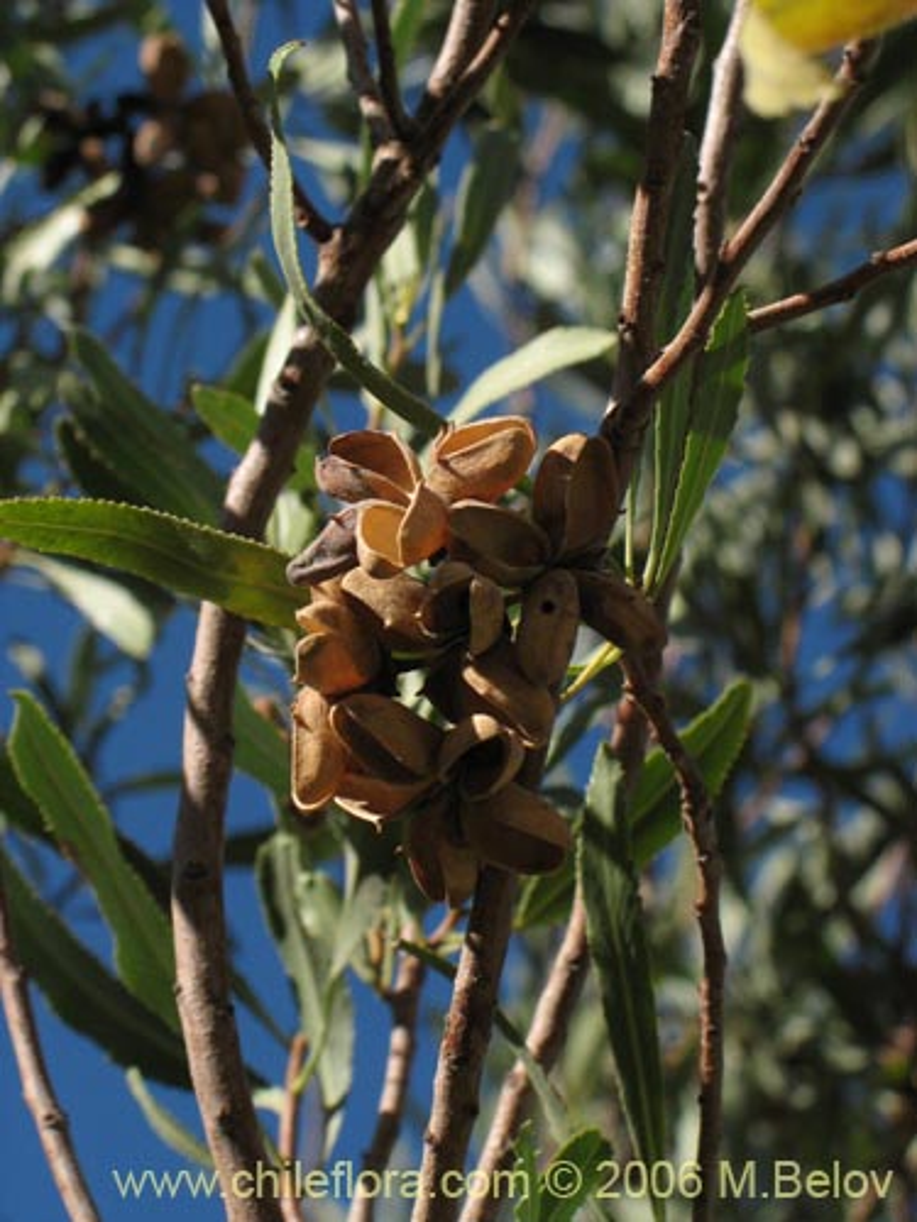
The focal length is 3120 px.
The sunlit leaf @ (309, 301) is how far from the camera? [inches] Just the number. 15.3
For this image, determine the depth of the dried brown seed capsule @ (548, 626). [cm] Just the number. 36.7
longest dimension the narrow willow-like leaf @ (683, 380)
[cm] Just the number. 5.9
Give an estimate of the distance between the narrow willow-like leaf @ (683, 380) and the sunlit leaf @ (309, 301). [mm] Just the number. 54
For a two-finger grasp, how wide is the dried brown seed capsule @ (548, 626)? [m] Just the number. 0.007
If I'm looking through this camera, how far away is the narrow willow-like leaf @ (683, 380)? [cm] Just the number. 41.1
